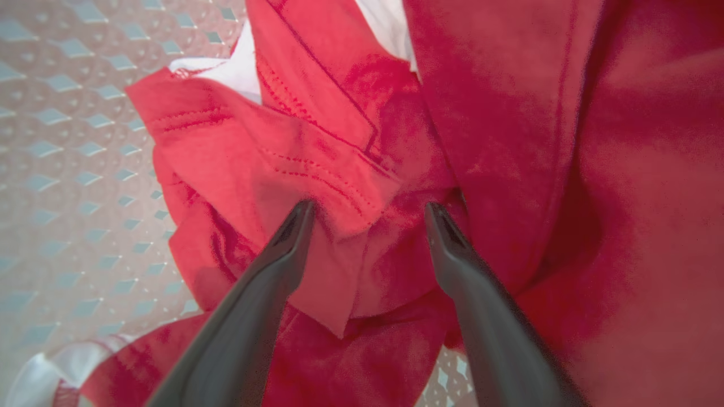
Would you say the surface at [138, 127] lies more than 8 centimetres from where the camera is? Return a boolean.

true

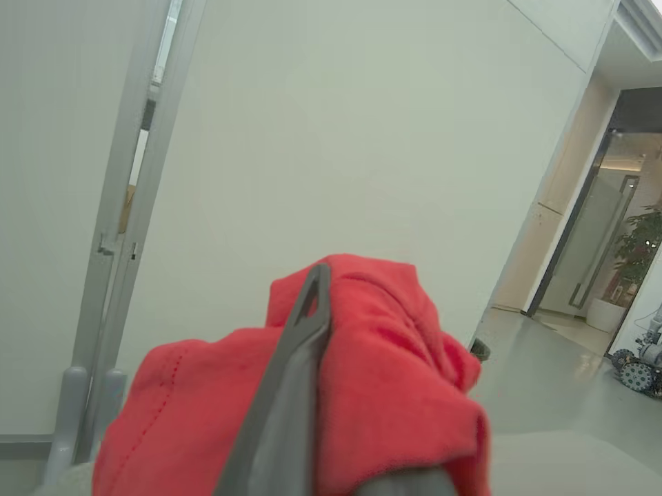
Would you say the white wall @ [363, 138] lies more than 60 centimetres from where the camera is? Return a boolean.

true

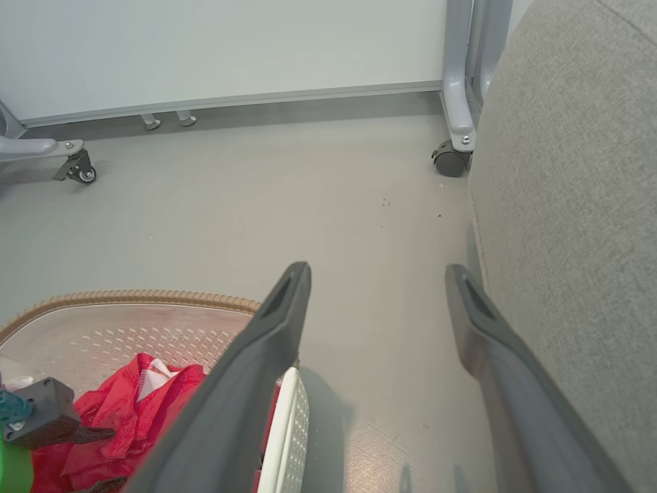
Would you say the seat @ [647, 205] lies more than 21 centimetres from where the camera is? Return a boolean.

false

